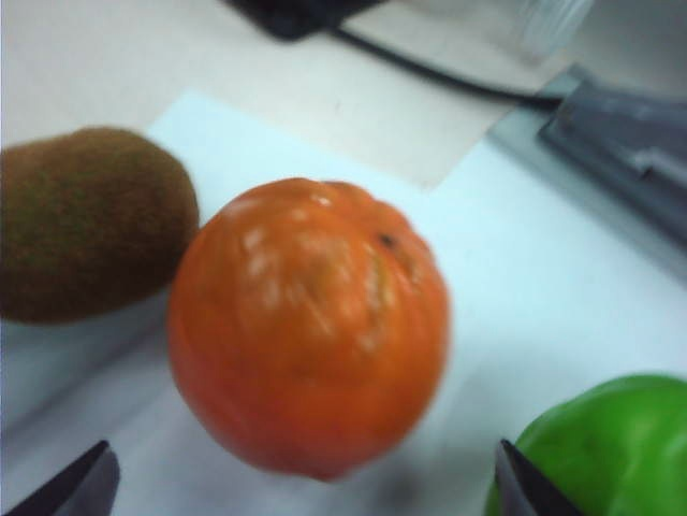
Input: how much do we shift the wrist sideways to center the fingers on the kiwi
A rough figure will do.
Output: Left by 6 cm.
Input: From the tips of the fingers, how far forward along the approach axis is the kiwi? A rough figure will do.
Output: 6 cm.
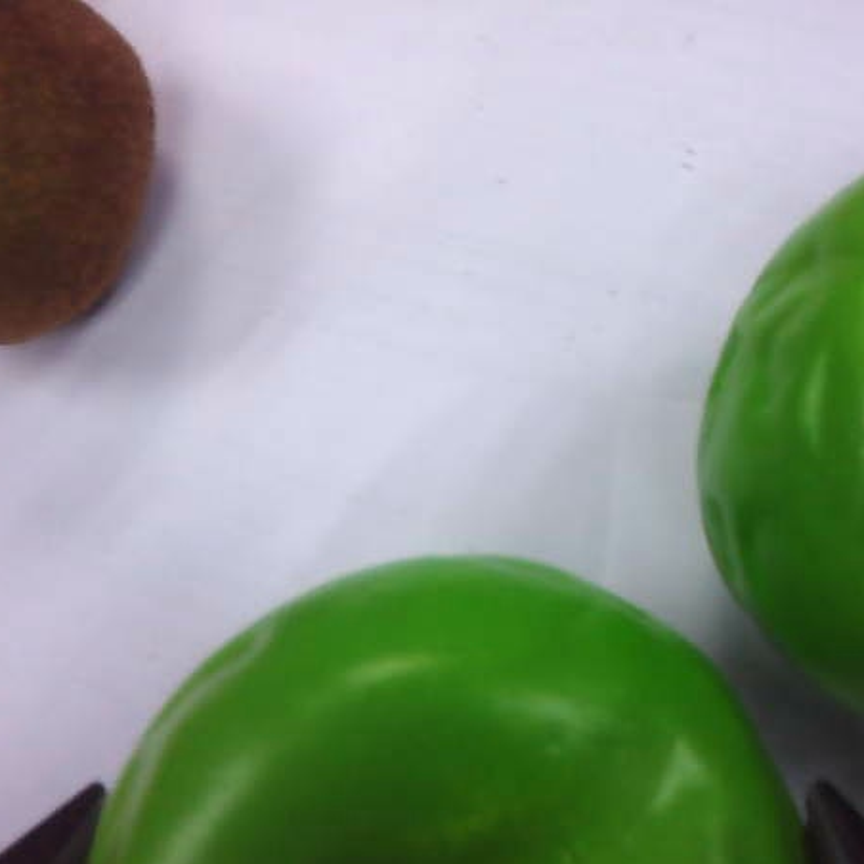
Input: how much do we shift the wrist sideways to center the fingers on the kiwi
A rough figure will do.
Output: Left by 8 cm.
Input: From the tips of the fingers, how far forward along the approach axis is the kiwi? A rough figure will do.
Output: 9 cm.
